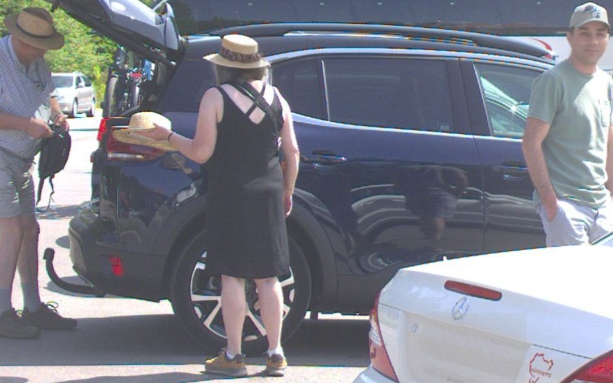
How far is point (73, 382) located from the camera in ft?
35.3

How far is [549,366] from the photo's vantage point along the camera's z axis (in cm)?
565

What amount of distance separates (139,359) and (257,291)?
1.01 m

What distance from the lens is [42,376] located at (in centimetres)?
1069

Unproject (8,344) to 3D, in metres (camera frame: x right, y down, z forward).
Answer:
(-1.54, 0.79, 11.86)

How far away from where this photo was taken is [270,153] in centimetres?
1055

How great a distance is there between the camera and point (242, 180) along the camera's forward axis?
34.7 ft

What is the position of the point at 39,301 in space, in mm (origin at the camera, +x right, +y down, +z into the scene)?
(-1427, 581, 12210)

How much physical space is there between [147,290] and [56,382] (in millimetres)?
912

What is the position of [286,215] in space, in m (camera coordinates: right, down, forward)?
(-0.09, 0.11, 10.59)

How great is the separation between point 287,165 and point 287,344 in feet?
2.76

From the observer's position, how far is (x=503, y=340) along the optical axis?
18.9ft

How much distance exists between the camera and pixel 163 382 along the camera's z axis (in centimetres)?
1053

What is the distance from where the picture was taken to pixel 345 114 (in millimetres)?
11477

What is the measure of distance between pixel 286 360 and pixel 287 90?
49.7 inches

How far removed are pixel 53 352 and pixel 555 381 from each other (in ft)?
20.9

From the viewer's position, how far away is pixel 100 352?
1164 cm
